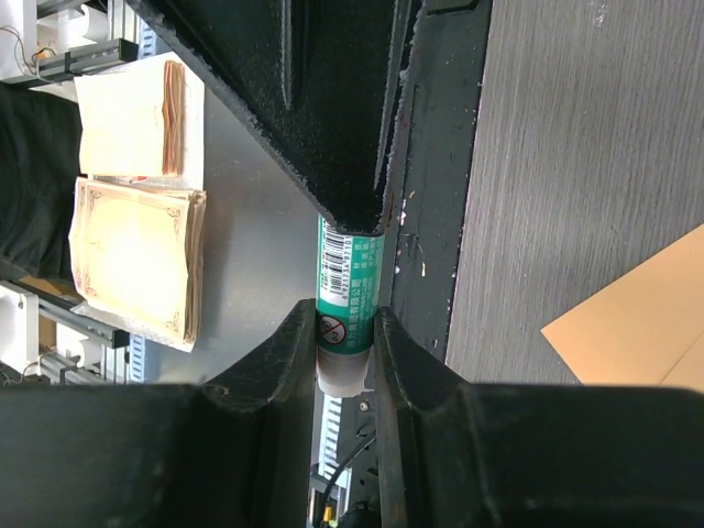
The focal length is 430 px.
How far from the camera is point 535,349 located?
1.168 ft

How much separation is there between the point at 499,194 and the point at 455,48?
13.3 centimetres

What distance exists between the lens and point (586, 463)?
3.1 cm

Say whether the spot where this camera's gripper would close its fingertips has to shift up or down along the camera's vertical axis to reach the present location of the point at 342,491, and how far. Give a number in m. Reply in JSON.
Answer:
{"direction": "down", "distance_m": 0.230}

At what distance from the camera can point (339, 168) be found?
9.6cm

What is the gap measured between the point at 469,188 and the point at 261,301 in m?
0.276

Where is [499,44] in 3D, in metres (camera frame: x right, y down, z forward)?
(0.121, -0.182, 0.354)

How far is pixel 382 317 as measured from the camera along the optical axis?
0.127 m

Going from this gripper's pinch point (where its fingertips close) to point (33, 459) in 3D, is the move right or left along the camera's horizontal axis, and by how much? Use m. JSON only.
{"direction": "left", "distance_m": 0.020}

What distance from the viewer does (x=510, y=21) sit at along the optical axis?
34.9 cm

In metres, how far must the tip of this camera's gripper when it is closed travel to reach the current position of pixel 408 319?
0.275

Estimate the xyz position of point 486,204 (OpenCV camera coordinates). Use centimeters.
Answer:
(11.4, -5.1, 36.9)

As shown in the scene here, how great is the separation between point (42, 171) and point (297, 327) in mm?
807

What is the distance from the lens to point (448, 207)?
387mm

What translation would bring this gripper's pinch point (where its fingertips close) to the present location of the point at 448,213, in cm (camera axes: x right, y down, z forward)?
(8.8, -6.3, 23.8)

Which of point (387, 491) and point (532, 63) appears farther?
point (532, 63)

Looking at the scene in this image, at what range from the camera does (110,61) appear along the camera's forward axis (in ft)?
2.002

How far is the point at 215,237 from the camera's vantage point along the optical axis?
1.799 ft

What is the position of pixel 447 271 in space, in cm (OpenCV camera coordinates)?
(8.5, 0.7, 39.2)

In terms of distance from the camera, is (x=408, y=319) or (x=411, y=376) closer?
(x=411, y=376)

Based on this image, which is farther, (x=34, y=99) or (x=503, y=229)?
(x=34, y=99)

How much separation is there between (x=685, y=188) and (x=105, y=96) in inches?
27.03

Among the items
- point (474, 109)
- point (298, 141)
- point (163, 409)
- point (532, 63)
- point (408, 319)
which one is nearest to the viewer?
point (163, 409)

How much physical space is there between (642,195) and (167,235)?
0.507 metres

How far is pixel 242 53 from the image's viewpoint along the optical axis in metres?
0.083

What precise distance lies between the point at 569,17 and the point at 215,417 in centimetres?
39.5

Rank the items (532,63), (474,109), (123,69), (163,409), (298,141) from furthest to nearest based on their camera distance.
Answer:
(123,69), (474,109), (532,63), (298,141), (163,409)
